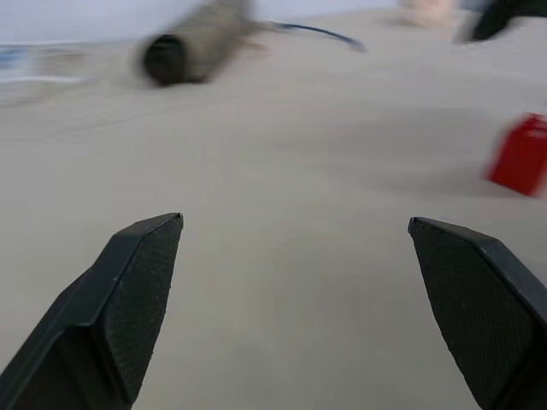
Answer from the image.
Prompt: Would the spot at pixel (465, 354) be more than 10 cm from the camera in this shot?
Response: No.

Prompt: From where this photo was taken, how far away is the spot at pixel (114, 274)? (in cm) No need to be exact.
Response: 6 cm.

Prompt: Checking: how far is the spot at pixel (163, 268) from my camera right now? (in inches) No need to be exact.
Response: 3 in.

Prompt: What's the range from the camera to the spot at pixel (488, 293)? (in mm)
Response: 67 mm.

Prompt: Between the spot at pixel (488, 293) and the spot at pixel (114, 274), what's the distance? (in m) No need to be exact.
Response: 0.07 m.

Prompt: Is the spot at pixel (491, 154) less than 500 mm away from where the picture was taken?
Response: Yes.

